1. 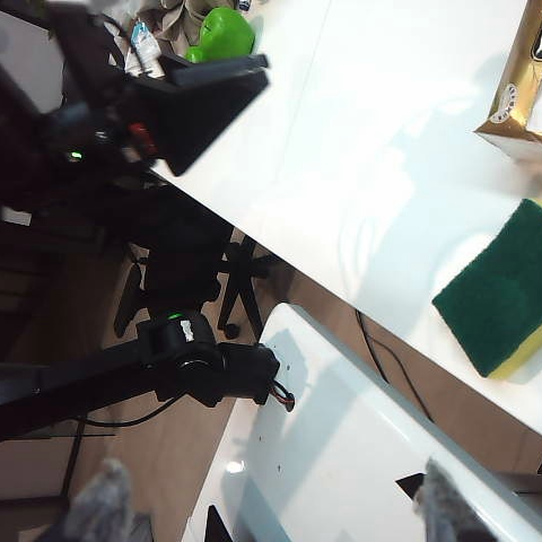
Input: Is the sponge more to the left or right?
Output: right
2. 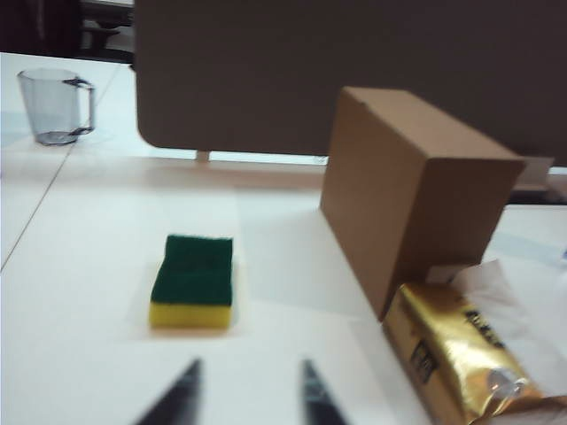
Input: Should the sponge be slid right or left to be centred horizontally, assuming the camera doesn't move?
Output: right
